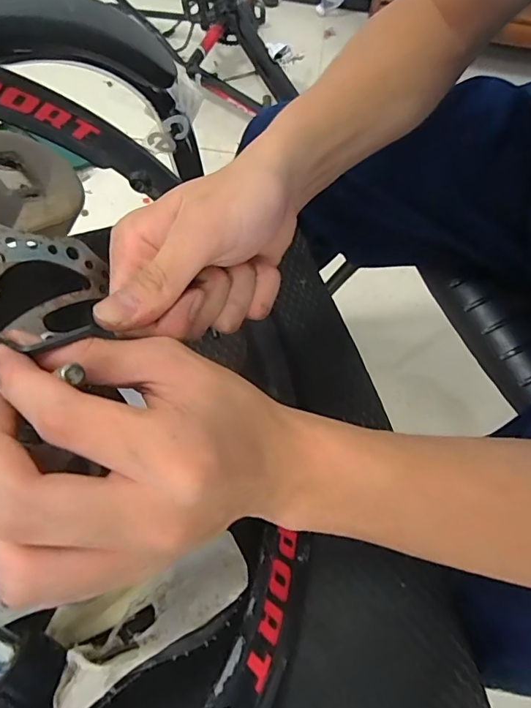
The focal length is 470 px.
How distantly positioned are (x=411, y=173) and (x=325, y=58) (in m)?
1.177

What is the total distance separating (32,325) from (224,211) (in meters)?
0.096

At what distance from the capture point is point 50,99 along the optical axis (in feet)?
0.930

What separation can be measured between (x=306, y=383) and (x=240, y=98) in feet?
3.202

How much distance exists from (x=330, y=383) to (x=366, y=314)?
24.60 inches

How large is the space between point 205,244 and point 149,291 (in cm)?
3.1

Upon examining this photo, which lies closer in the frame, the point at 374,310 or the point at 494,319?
the point at 494,319

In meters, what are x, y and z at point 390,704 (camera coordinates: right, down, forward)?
(0.074, 0.205, 0.311)

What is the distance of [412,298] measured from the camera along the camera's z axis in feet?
3.269

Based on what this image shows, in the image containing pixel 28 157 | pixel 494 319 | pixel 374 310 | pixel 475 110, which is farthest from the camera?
pixel 374 310

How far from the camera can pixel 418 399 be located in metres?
0.868

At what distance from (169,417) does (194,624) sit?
0.133 meters

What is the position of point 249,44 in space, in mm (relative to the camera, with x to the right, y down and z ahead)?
(-45, -907, 1276)

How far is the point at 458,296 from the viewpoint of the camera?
0.522 meters

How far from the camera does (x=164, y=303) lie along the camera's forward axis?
0.201 meters

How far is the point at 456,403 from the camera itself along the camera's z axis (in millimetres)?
851

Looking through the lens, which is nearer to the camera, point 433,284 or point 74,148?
point 74,148

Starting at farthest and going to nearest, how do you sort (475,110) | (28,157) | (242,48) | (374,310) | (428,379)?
(242,48), (374,310), (428,379), (475,110), (28,157)

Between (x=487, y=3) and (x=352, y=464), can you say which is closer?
(x=352, y=464)

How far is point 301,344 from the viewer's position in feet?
1.321

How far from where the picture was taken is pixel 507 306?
0.504 m

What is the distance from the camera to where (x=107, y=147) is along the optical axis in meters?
0.311

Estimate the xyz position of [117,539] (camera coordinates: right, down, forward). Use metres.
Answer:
(-0.045, 0.055, 0.151)
